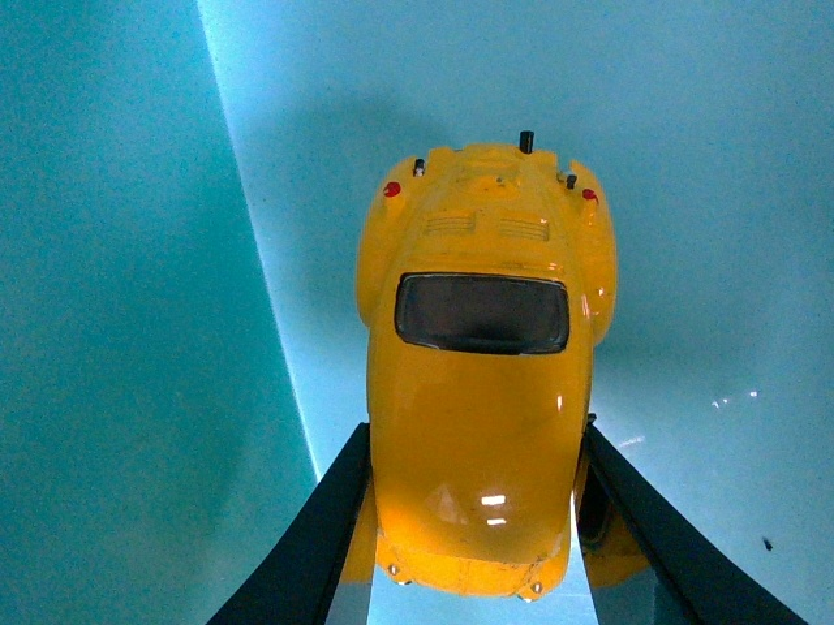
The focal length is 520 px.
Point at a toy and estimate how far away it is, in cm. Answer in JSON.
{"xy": [488, 267], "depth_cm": 8.0}
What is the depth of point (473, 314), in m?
0.08
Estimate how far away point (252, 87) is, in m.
0.13
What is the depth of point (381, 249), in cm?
9.3
